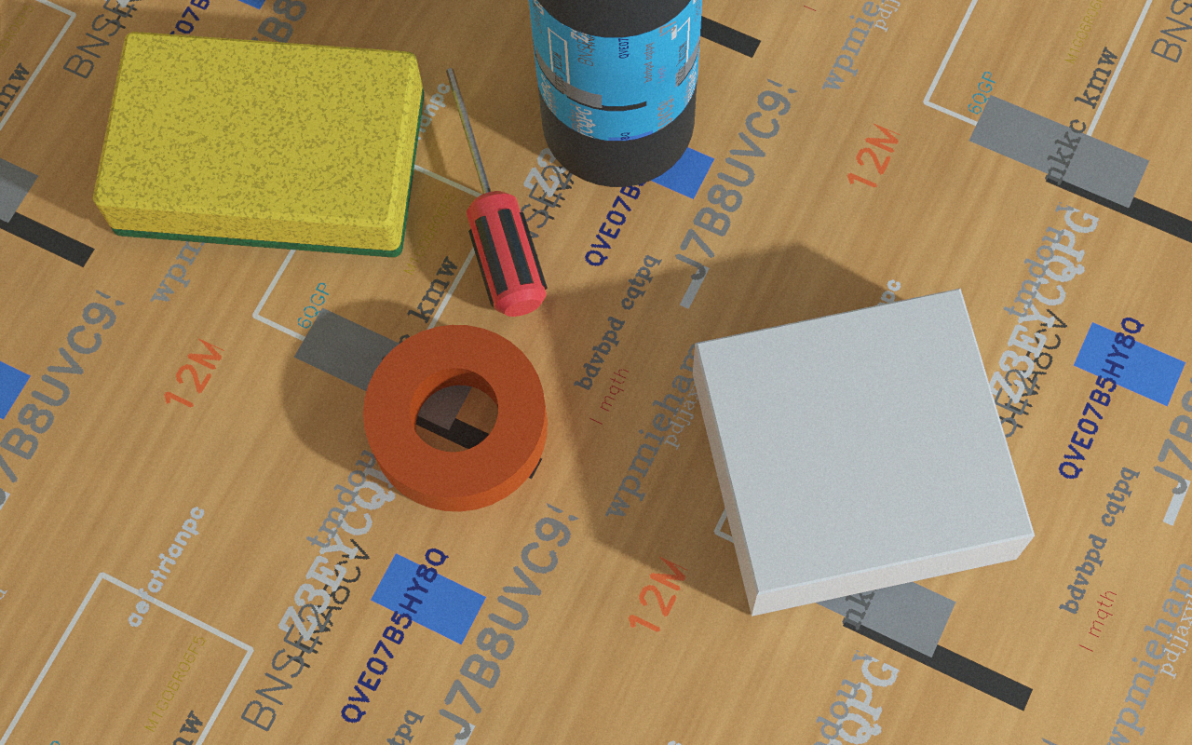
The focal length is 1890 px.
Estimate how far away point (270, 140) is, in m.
0.707
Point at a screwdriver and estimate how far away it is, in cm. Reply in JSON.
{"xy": [501, 237], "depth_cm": 70.3}
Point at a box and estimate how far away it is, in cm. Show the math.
Pixel: (859, 452)
Endpoints: (719, 480), (999, 420)
Apparent size = sqrt((999 - 719)^2 + (480 - 420)^2) = 286 px
Real size: about 10.0 cm
Depth = focal length * real size / apparent size = 1890 * 10.0 / 286 = 66.1 cm
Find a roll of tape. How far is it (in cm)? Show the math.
Pixel: (433, 372)
Endpoints: (430, 329), (481, 506)
Apparent size = sqrt((481 - 430)^2 + (506 - 329)^2) = 184 px
Real size: about 6.8 cm
Depth = focal length * real size / apparent size = 1890 * 6.8 / 184 = 69.8 cm
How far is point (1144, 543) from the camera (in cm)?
68.0
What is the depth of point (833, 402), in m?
0.664
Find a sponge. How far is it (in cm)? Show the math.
Pixel: (261, 144)
Endpoints: (106, 131), (416, 155)
Apparent size = sqrt((416 - 106)^2 + (155 - 131)^2) = 311 px
Real size: about 11.6 cm
Depth = focal length * real size / apparent size = 1890 * 11.6 / 311 = 70.5 cm
